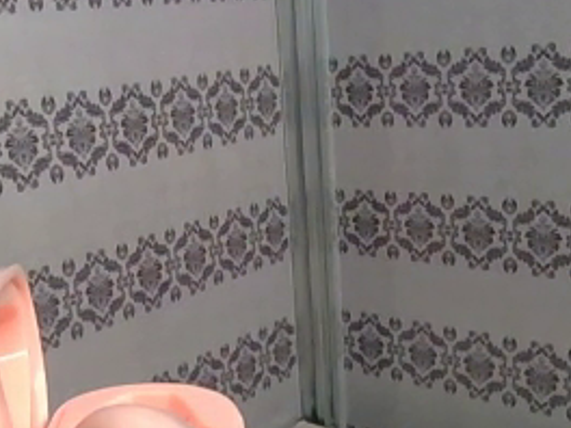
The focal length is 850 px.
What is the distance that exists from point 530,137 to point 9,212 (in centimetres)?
44.9

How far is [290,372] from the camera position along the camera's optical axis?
94.0cm

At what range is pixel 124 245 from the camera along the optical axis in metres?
0.735

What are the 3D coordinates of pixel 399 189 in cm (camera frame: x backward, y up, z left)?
(-86.6, 2.4, -10.9)

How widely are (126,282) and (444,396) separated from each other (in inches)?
13.89

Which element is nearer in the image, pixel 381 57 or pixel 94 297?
pixel 94 297

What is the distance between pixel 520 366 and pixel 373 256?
0.178m

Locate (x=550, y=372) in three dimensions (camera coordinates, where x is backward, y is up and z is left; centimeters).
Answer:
(-81.0, -14.5, -23.7)

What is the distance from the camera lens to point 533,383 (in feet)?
2.700

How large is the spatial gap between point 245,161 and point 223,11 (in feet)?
0.478

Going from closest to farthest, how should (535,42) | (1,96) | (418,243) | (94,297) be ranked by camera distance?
(1,96)
(94,297)
(535,42)
(418,243)

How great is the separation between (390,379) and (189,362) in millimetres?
232

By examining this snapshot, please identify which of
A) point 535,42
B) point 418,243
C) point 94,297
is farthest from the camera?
point 418,243

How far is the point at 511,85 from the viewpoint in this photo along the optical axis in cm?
77.9

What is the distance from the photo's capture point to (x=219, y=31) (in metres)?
0.813

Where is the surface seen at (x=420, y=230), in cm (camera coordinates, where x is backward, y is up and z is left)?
(-86.2, -1.7, -12.9)

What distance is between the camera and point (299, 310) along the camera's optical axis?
36.97 inches

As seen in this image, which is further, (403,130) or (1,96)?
(403,130)

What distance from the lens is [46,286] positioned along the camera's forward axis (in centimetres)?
67.0

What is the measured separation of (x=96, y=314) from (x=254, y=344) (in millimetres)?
222

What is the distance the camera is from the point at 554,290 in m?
0.794

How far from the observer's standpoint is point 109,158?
0.715 meters

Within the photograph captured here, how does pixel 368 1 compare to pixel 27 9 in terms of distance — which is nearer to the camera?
pixel 27 9
